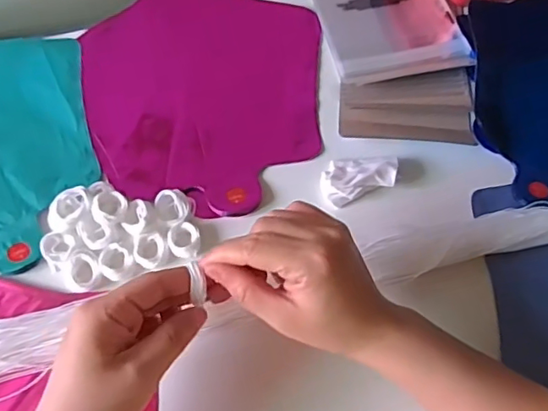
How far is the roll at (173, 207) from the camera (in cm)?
41.9
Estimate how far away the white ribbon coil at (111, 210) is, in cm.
41.2
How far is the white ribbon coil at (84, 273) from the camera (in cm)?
39.8
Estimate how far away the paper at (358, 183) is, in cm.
43.5
